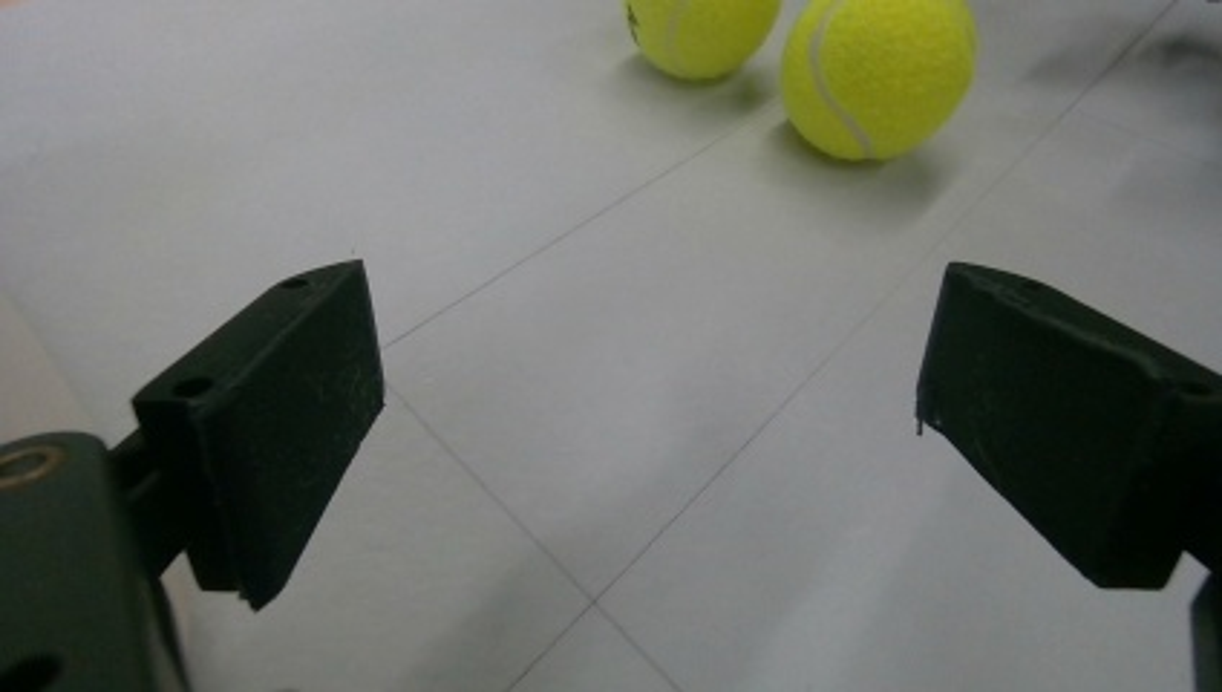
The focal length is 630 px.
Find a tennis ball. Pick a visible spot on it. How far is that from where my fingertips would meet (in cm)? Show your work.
Where the fingertips would meet: pixel (638, 319), depth ≈ 10.8 cm
Tennis ball: pixel (880, 53), depth ≈ 20.2 cm
Ahead = object depth − fingertip depth = 20.2 − 10.8 = 9.4 cm
Right of the fingertips ≈ 8.3 cm
Down from the fingertips ≈ -9.1 cm
Distance = √(ahead² + right² + down²) = √(9.4² + 8.3² + (-9.1)²) = 15.5 cm
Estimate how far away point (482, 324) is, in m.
0.182
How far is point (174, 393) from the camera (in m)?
0.063
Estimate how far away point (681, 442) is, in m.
0.162
